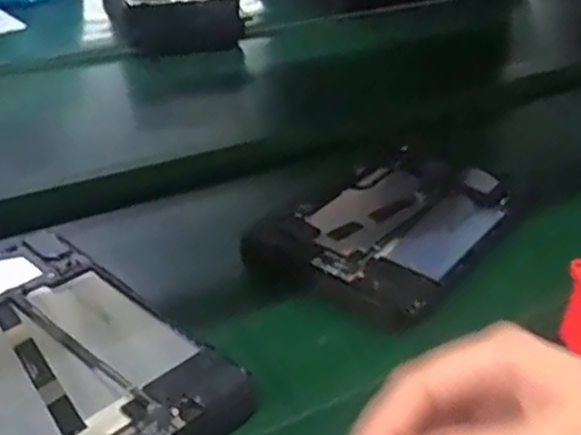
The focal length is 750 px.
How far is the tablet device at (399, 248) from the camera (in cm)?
65.1
